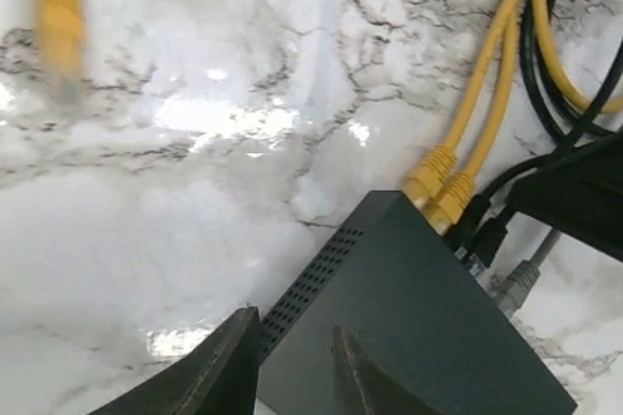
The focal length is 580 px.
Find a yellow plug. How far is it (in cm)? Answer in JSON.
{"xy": [60, 29], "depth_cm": 19.1}
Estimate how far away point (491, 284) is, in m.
0.288
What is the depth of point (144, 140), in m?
0.211
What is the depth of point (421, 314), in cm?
24.8
